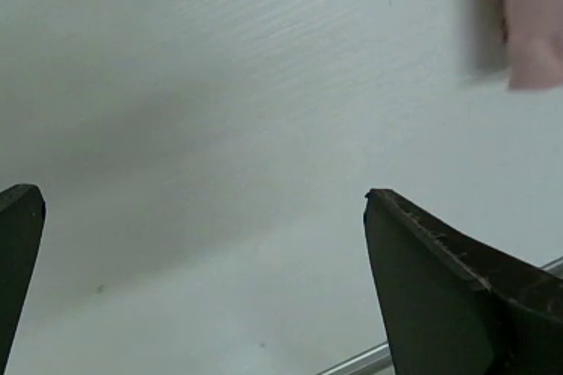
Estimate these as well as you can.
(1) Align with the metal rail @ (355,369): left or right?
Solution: Right, no doubt.
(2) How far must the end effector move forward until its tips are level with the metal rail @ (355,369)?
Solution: Around 1.5 in forward.
